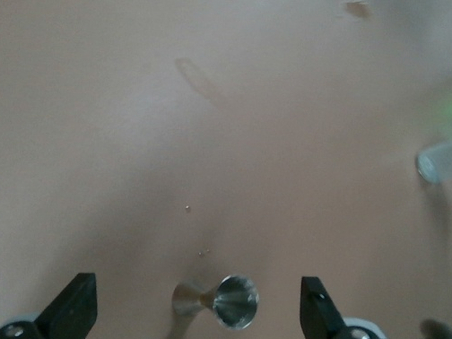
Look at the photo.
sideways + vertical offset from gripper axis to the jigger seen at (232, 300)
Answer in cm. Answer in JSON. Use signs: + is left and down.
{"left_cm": -2.2, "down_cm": 9.1}
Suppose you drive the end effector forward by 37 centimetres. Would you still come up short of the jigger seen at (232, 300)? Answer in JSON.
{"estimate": false}
